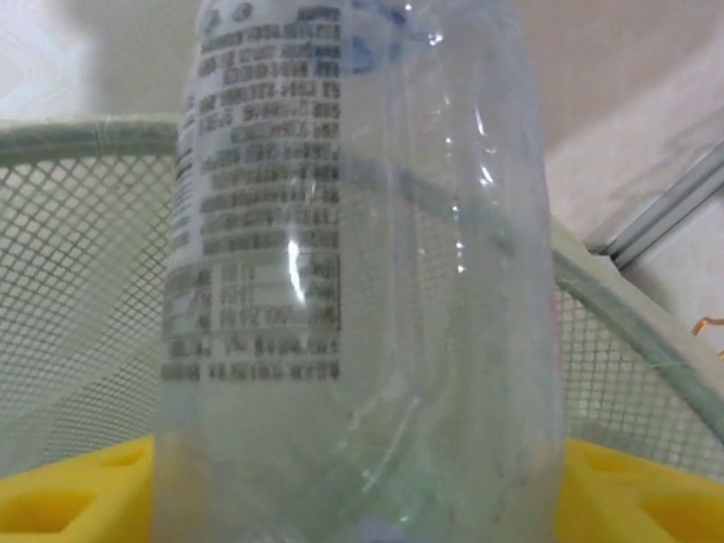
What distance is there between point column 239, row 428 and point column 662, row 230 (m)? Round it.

0.71 m

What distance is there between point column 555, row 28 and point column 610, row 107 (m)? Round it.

0.13 m

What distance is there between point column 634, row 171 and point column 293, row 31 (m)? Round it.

0.58 m

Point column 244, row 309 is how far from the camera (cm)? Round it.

7 cm

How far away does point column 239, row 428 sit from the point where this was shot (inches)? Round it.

3 in

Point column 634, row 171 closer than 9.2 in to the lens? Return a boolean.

False

